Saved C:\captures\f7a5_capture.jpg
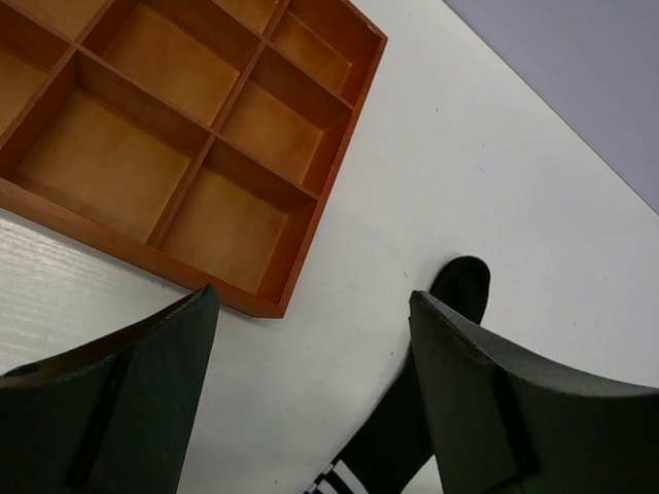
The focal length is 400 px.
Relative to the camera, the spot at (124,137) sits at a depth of 26.6 cm.
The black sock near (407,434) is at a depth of 35.9 cm.
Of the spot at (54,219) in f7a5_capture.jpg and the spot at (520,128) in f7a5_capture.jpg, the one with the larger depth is the spot at (520,128) in f7a5_capture.jpg.
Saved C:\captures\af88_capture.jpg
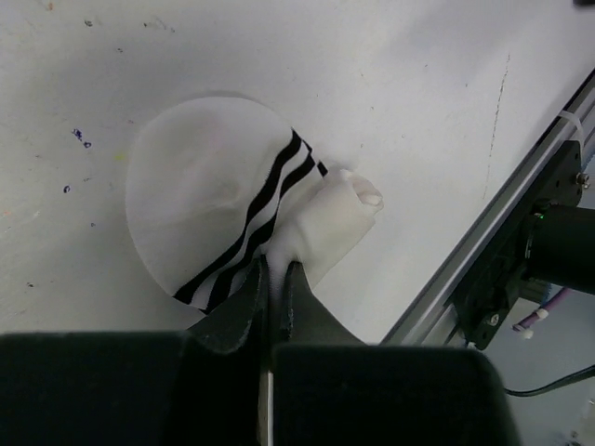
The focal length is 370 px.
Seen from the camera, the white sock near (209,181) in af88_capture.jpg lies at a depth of 13.3 cm.
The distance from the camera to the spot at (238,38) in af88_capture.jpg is 13.2 cm.
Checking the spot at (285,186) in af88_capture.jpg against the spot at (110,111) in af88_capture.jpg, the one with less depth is the spot at (110,111) in af88_capture.jpg.
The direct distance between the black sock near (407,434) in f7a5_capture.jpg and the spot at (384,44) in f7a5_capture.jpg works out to 34.4 cm.
